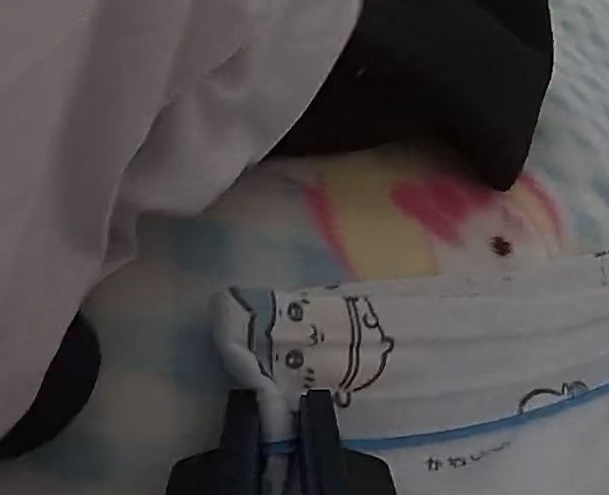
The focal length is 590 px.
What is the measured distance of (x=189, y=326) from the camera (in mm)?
120

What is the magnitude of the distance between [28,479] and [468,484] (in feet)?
0.311

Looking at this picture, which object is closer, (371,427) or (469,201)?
(371,427)

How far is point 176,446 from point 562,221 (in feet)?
0.545

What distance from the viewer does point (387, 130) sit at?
16.1cm

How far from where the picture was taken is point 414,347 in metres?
0.140

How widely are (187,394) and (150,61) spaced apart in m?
0.065

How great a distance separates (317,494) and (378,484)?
0.011 meters

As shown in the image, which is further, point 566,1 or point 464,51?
point 566,1

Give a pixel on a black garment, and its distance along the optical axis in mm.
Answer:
(440,56), 163 mm

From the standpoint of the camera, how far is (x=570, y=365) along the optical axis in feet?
0.526

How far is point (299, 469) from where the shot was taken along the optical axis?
0.104m

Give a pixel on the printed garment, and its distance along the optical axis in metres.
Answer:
(525, 445), 0.138 metres

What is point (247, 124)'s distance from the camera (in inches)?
4.49

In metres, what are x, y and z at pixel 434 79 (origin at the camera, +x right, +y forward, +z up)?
(0.038, 0.162, 0.049)

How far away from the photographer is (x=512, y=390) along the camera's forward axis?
14.6cm

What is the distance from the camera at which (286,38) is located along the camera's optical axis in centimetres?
11.3

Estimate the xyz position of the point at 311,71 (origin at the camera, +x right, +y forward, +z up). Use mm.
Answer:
(2, 121, 38)

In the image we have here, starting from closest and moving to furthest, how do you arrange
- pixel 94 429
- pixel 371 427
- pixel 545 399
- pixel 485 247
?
pixel 94 429 → pixel 371 427 → pixel 545 399 → pixel 485 247
